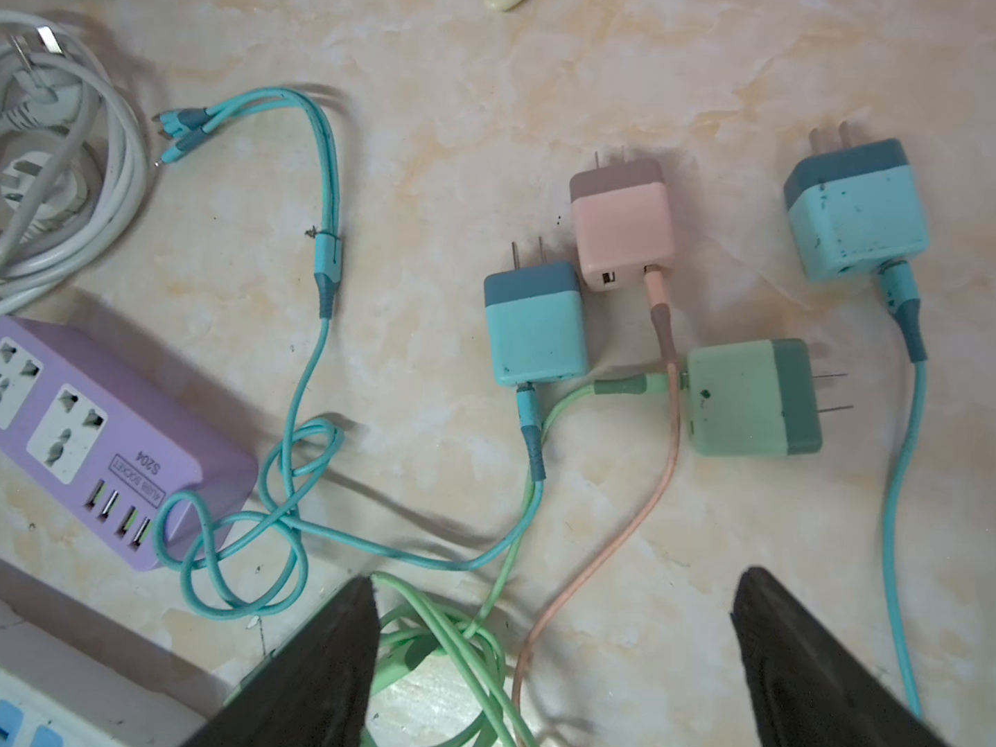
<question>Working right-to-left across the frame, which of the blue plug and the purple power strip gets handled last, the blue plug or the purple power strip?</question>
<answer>the purple power strip</answer>
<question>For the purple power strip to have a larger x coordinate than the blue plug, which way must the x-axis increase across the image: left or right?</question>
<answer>left</answer>
